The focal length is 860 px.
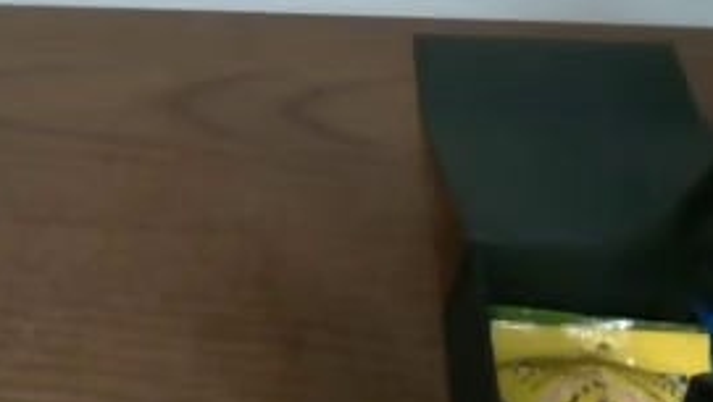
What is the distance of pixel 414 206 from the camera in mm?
558

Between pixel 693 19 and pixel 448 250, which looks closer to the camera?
pixel 448 250

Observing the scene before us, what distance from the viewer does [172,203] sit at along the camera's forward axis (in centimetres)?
54.0

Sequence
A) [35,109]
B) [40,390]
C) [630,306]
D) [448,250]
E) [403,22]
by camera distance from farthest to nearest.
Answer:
[403,22]
[35,109]
[448,250]
[630,306]
[40,390]

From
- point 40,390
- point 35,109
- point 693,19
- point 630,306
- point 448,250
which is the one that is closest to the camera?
point 40,390

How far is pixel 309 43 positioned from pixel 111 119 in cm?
16.2

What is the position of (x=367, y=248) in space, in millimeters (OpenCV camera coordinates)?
(5, 28, 536)

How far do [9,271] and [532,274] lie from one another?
0.301m

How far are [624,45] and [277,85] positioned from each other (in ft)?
0.886

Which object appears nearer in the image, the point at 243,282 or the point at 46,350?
the point at 46,350

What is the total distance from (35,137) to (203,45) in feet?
0.474

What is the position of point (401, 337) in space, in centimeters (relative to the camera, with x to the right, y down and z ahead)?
(2.4, 7.7, 50.1)

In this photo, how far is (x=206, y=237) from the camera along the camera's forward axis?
0.527 metres

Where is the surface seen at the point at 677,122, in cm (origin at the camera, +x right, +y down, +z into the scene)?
(22.4, -5.7, 62.2)

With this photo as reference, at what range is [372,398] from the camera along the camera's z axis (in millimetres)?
477

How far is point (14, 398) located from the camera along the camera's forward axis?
1.490 ft

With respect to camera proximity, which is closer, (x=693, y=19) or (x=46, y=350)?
(x=46, y=350)

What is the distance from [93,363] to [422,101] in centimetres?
28.9

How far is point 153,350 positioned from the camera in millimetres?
480

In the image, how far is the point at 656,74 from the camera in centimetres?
65.2

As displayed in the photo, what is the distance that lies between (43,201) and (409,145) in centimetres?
24.4

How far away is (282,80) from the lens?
617 millimetres

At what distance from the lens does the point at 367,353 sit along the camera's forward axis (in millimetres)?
493
